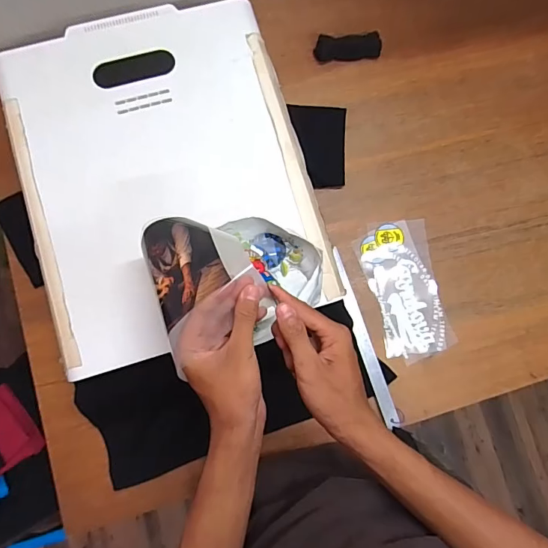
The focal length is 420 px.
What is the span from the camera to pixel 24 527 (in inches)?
34.73

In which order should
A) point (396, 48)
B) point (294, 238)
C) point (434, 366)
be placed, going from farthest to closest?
point (396, 48) → point (434, 366) → point (294, 238)

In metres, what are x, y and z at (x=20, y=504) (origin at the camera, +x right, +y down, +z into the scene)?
(-0.531, 0.483, 0.885)

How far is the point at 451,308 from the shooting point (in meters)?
0.780

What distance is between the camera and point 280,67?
32.31 inches

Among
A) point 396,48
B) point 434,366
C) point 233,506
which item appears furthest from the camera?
point 396,48

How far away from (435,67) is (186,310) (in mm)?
781

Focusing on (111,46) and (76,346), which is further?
(111,46)

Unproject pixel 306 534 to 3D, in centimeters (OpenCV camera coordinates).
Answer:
(2.6, 20.8, 33.7)

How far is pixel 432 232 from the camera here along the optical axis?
2.621 ft

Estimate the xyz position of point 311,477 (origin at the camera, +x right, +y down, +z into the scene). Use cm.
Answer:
(4.1, 22.2, 46.1)

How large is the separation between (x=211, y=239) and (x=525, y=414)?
5.093 ft

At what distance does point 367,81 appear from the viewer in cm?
84.3

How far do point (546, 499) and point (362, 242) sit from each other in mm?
1347

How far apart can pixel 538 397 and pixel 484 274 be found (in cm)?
101.7

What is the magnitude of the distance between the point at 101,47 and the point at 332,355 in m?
0.584

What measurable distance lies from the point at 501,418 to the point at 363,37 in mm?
1342

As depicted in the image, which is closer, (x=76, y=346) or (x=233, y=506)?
(x=233, y=506)

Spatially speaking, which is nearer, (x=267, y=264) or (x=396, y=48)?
(x=267, y=264)

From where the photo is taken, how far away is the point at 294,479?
1.519ft

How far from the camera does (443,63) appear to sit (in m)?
0.875

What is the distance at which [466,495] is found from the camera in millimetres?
350

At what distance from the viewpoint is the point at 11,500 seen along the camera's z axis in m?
0.874
